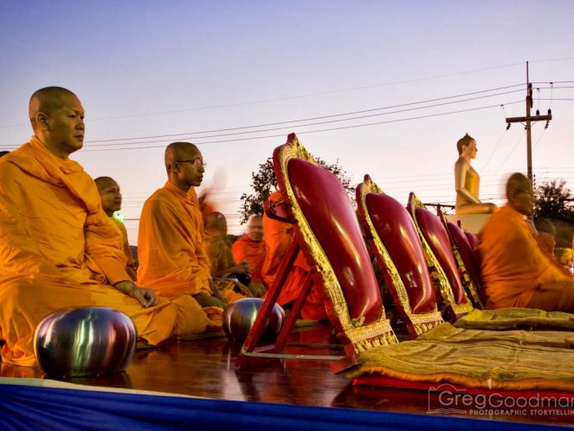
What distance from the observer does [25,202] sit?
3483 mm

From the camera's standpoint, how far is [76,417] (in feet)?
6.93

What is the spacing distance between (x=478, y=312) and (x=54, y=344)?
315 centimetres

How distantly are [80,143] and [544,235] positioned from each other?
536 centimetres

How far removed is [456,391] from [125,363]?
1.65 metres

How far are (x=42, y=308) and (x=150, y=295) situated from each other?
3.01ft

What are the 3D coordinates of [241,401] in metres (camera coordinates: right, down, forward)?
(-0.14, 0.59, 1.87)

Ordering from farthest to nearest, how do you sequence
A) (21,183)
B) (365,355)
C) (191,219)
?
(191,219), (21,183), (365,355)

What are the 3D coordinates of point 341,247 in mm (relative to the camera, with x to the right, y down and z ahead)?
(216, 127, 2327)

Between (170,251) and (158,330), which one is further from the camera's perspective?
(170,251)

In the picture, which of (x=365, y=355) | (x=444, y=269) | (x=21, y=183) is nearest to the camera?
(x=365, y=355)

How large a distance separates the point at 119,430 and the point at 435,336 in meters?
1.61

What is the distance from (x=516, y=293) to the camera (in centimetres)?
521

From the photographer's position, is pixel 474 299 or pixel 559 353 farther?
pixel 474 299

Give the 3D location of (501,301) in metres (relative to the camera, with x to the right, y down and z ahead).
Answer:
(1.94, 0.77, 5.32)

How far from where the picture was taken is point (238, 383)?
93.2 inches

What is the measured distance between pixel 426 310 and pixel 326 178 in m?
1.20

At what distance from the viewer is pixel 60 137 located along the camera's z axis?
3749 millimetres

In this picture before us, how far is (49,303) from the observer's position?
10.4 feet

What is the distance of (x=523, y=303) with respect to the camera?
16.9 ft

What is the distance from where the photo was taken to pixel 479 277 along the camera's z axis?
570 centimetres

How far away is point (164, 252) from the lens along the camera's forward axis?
494cm
